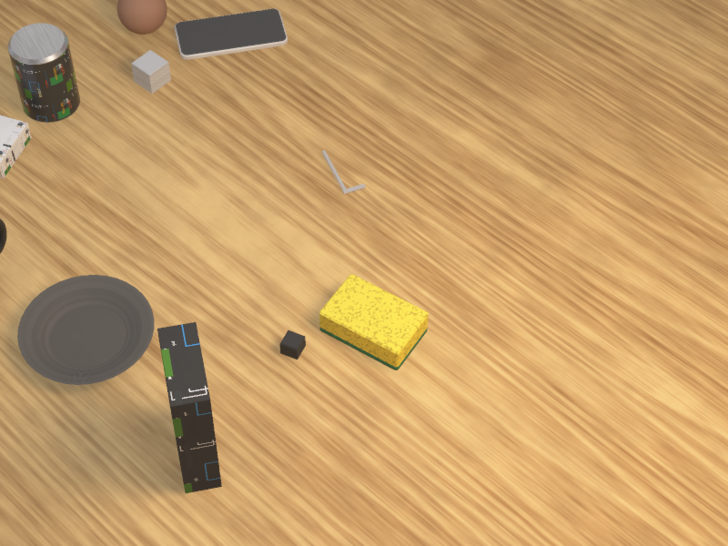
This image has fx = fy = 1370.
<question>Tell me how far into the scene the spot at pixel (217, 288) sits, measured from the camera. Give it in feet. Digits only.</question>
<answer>5.3</answer>
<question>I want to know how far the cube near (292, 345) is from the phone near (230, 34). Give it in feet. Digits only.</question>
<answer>1.7</answer>
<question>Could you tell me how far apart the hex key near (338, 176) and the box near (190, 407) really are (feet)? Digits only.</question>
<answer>1.6</answer>
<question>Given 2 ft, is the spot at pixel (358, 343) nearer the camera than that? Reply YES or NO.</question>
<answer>NO</answer>
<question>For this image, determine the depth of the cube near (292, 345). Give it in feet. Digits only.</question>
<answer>5.0</answer>
